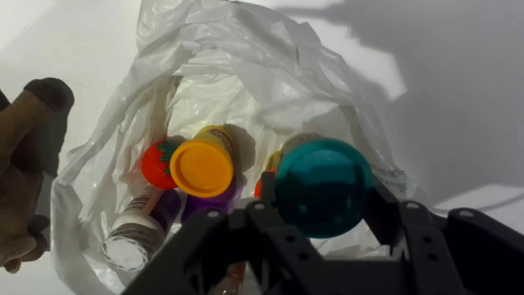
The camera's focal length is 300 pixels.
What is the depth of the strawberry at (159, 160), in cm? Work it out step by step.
Physical span: about 4.4 cm
Edge pixels: (158, 187), (161, 140)
Span in the image = sqrt((161 - 158)^2 + (187 - 140)^2) = 47 px
Depth = focal length * physical span / span in the image = 300 * 4.4 / 47 = 28.1 cm
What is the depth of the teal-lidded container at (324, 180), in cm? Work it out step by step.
Physical span: about 4.7 cm
Edge pixels: (275, 175), (366, 200)
Span in the image = sqrt((366 - 275)^2 + (200 - 175)^2) = 94 px
Depth = focal length * physical span / span in the image = 300 * 4.7 / 94 = 15.0 cm
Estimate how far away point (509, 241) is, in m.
0.101
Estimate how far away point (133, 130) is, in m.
0.250
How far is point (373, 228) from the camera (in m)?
0.146
